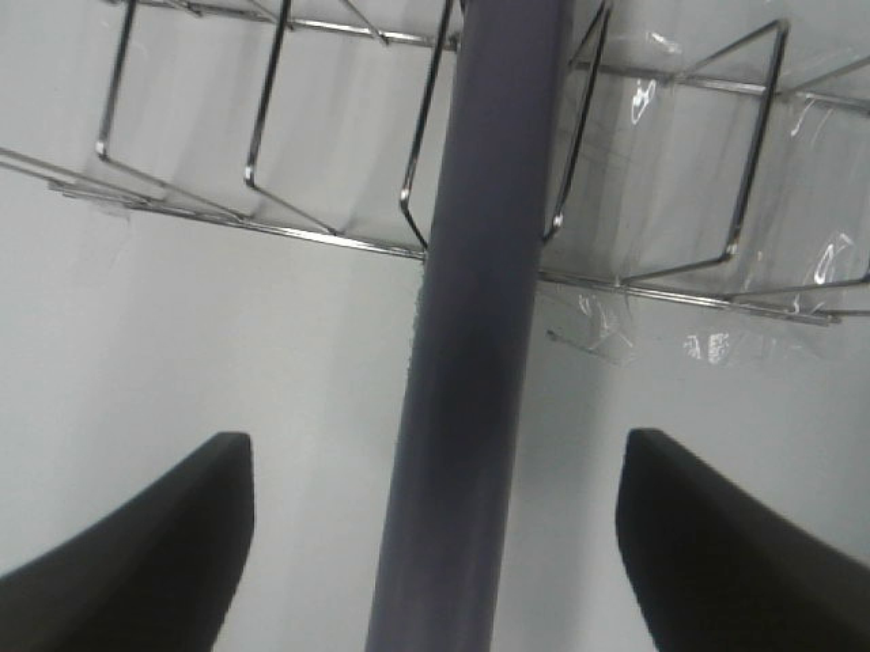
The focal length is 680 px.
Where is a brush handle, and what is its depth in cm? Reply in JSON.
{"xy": [476, 341], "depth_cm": 17.7}
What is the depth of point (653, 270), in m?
0.25
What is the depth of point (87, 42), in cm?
26.1
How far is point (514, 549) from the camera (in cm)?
25.8
